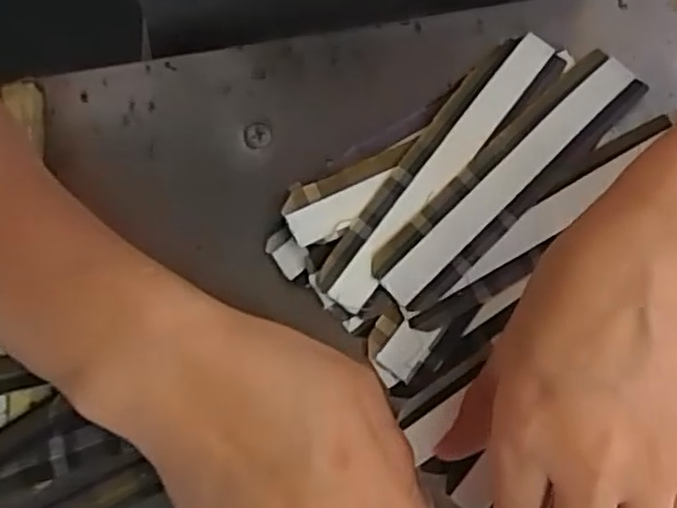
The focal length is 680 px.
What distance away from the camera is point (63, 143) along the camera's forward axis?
1.098 feet

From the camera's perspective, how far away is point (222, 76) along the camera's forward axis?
32.2 centimetres

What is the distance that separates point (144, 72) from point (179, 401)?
6.15 inches

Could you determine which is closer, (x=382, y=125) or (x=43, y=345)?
(x=43, y=345)

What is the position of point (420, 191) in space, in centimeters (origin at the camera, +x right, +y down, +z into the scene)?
(3.5, -2.7, 28.5)

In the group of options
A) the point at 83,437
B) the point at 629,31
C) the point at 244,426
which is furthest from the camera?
the point at 83,437

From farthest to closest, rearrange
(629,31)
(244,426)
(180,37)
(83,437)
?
(180,37) > (83,437) > (629,31) > (244,426)

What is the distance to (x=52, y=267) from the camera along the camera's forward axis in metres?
0.260

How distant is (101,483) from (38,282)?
96 mm

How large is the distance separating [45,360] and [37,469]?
71 millimetres

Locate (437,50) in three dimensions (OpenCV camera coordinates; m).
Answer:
(0.045, -0.093, 0.299)

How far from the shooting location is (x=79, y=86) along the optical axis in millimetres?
336

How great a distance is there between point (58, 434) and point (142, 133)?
0.127 metres

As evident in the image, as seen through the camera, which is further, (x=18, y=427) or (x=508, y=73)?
(x=18, y=427)

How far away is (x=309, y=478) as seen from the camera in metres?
0.245

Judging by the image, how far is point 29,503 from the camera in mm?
322

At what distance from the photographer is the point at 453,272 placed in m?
0.284

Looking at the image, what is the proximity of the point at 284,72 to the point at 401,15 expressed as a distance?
96 millimetres

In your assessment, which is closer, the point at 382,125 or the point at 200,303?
the point at 200,303

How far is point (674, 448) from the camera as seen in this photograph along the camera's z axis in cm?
20.0

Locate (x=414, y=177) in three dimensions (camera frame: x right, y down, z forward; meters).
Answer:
(0.033, -0.033, 0.287)

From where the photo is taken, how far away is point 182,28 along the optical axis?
360 mm

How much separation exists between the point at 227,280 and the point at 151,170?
0.196ft
